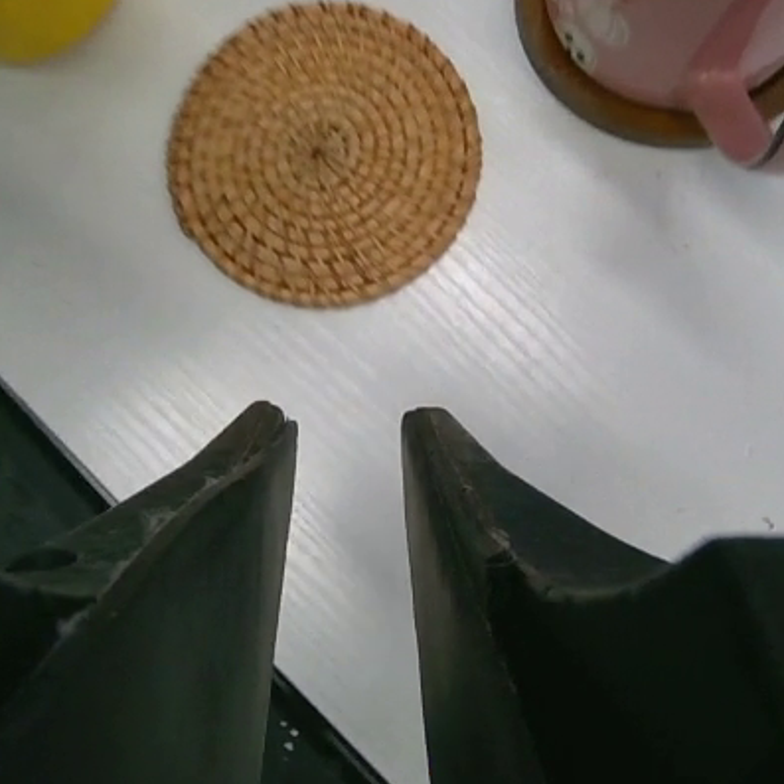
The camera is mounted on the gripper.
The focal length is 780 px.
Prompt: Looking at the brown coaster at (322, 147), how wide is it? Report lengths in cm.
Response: ~10.6 cm

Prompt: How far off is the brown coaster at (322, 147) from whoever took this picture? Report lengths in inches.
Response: ~10.4 in

